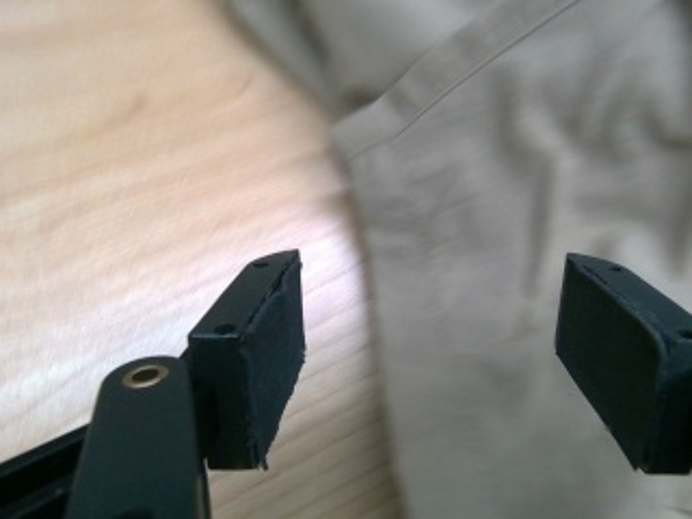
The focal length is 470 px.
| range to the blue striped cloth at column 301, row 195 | no blue striped cloth in view |
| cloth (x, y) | column 530, row 163 |
